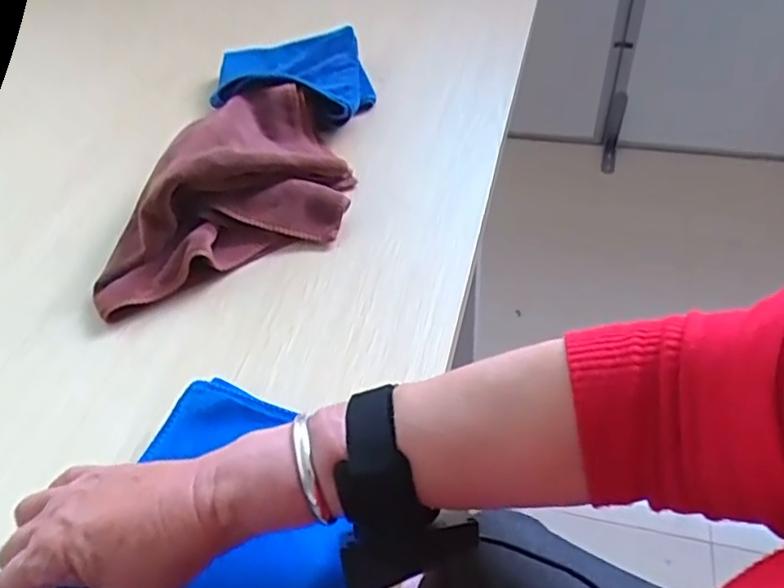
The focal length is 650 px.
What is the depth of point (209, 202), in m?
0.538
